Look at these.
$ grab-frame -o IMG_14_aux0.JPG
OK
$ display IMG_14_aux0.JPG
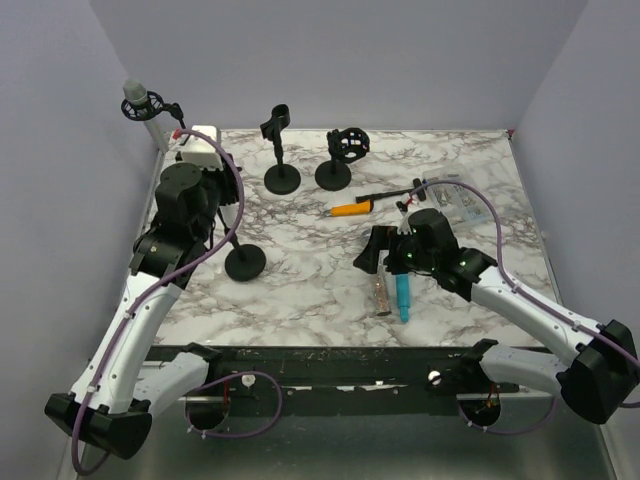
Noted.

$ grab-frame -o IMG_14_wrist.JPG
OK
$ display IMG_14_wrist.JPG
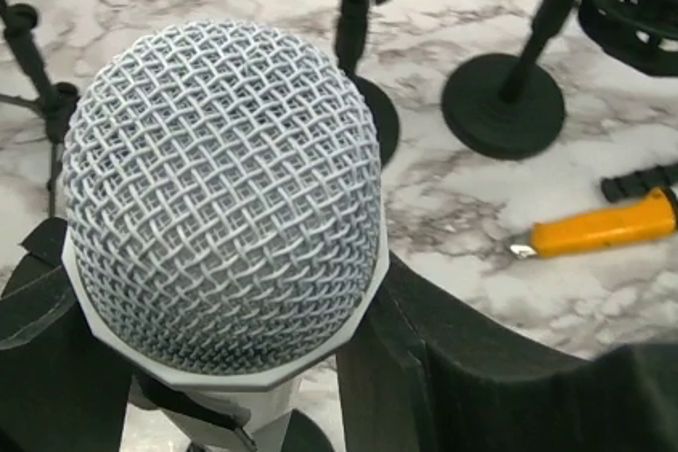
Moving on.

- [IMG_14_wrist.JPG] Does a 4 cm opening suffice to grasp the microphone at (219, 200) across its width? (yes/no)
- No
